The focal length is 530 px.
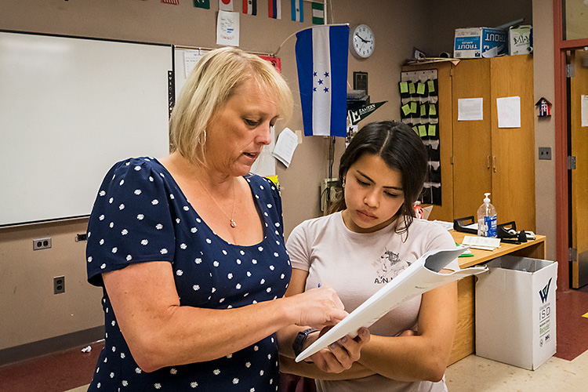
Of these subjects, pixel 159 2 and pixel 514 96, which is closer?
pixel 159 2

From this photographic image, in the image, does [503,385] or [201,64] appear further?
[503,385]

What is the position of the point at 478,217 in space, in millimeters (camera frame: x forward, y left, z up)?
(3559, -1243, -145)

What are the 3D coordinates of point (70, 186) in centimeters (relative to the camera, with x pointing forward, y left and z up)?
(367, 155, 7)

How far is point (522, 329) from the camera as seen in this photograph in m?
3.18

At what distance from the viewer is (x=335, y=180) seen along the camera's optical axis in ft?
17.5

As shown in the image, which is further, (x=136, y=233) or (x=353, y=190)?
(x=353, y=190)

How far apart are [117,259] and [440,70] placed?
5387mm

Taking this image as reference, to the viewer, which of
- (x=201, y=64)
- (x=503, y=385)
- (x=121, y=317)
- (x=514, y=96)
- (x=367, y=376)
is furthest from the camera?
(x=514, y=96)

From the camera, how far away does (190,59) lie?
418cm

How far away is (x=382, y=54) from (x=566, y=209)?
2445mm

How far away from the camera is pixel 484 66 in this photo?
17.5ft

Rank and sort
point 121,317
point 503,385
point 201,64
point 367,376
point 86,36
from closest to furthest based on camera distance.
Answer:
point 121,317
point 201,64
point 367,376
point 503,385
point 86,36

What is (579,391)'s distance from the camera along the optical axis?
2908mm

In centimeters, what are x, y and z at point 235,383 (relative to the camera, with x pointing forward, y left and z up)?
(109, 12, -39)

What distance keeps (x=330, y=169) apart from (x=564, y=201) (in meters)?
2.21

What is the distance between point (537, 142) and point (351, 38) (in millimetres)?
2077

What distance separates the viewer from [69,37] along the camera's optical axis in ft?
11.8

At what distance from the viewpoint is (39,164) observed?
3.52 meters

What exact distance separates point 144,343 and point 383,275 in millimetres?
784

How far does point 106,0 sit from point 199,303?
11.1 feet

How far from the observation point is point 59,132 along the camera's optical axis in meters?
3.58

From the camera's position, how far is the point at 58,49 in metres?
3.54
